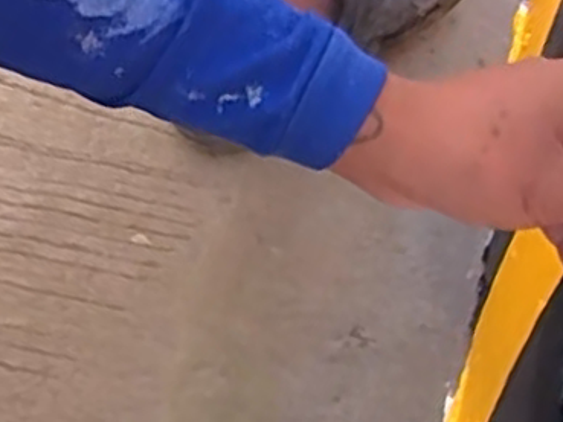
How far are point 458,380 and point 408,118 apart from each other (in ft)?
1.166

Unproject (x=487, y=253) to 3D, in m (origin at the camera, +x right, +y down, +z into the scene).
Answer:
(0.157, 0.033, 0.693)

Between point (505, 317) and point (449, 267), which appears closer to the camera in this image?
point (505, 317)

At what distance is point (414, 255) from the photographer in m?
0.693

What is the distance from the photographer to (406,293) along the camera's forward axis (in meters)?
0.686

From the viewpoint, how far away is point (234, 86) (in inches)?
13.88

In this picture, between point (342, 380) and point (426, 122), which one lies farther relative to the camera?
point (342, 380)

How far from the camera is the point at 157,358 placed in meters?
0.644

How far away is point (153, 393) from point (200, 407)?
0.034 meters

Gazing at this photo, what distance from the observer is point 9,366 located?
0.642 m

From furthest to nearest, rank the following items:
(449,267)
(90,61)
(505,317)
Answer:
(449,267) → (505,317) → (90,61)

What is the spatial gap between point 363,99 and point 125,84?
0.301ft

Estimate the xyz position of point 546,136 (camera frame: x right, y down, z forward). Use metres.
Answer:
(0.105, -0.030, 0.358)

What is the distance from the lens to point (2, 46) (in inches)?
14.01

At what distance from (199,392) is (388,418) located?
13.6cm

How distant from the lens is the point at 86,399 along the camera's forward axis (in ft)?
2.087

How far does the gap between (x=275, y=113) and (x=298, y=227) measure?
0.331 m

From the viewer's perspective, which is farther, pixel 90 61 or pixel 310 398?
pixel 310 398

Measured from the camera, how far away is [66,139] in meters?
0.698

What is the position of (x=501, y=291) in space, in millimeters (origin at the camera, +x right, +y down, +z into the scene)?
(148, 54, 612)

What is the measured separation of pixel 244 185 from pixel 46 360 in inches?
7.39

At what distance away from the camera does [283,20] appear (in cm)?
34.9

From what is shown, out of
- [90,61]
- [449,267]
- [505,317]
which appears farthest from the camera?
[449,267]
